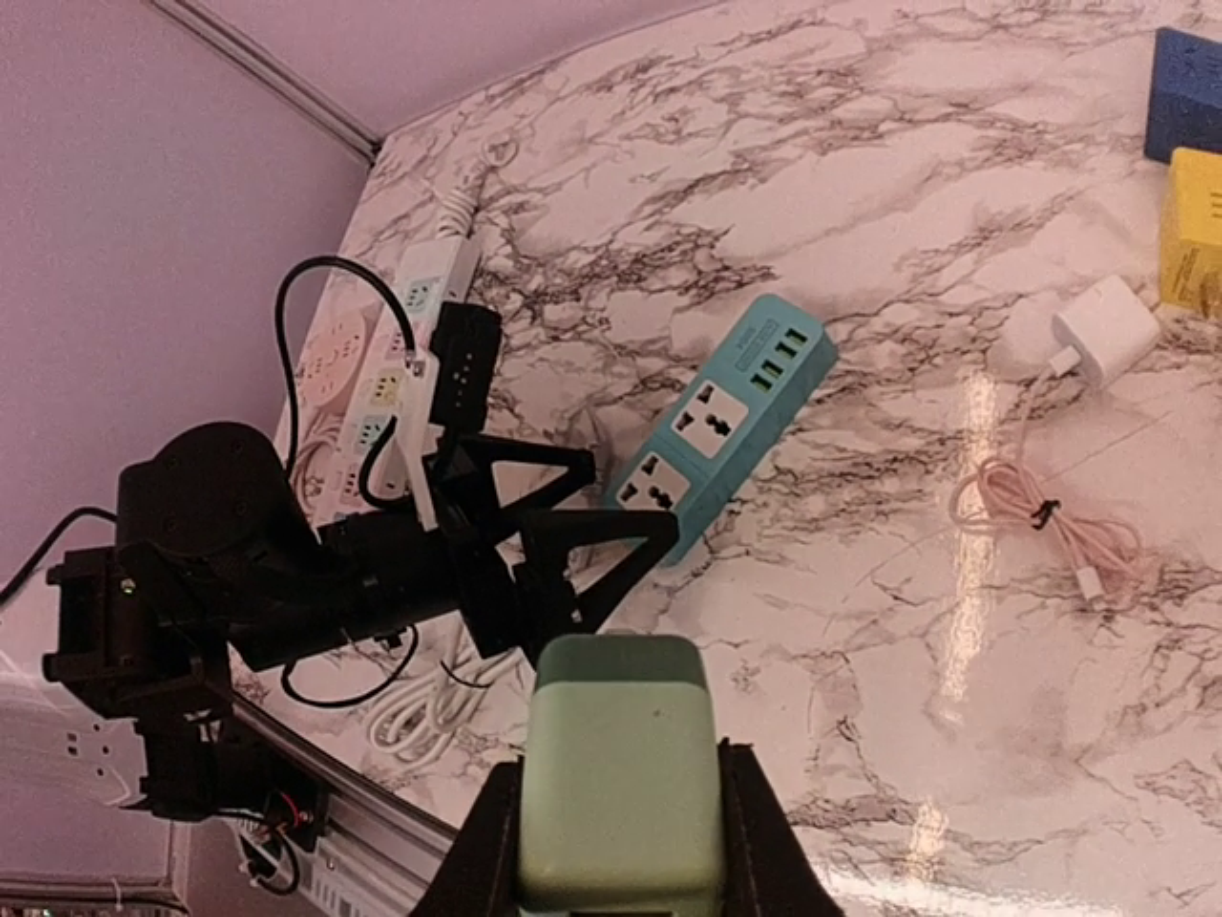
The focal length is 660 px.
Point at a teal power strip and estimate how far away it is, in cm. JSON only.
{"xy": [757, 381], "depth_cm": 34.1}
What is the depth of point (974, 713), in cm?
25.4
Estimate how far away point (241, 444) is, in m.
0.214
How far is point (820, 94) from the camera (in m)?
0.412
